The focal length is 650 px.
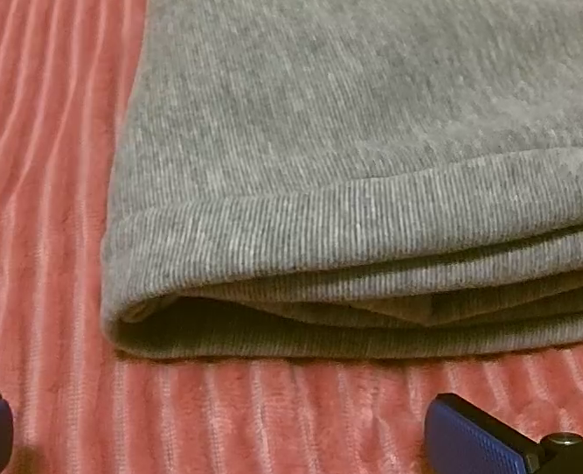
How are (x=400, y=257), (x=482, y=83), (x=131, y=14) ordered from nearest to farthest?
1. (x=400, y=257)
2. (x=482, y=83)
3. (x=131, y=14)

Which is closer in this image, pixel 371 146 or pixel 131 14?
pixel 371 146

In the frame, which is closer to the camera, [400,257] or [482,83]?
[400,257]

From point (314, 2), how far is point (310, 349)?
0.373ft

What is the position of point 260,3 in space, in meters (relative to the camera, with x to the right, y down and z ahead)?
(-0.009, -0.079, 0.212)

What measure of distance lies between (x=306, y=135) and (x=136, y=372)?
8.4 centimetres

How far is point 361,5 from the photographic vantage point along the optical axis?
21.2 cm

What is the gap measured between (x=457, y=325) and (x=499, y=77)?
8.0cm

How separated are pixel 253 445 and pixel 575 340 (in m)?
0.105

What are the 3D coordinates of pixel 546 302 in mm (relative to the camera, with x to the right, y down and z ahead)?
(80, 20, 192)

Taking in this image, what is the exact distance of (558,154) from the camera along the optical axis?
0.573 feet

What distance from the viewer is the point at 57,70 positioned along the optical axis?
10.76 inches

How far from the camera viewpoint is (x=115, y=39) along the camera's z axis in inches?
11.22

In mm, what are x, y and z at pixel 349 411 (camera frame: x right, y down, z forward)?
(17, 49, 179)

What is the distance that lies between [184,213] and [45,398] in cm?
6.6

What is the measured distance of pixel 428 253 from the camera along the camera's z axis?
167 mm

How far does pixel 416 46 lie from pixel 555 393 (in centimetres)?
11.6

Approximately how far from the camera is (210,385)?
181 millimetres

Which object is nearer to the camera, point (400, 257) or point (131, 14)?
point (400, 257)

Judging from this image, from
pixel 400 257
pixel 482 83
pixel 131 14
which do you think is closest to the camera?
pixel 400 257

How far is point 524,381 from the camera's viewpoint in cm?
18.6

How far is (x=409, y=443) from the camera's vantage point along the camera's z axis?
17.3 cm

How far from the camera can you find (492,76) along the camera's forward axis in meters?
0.201
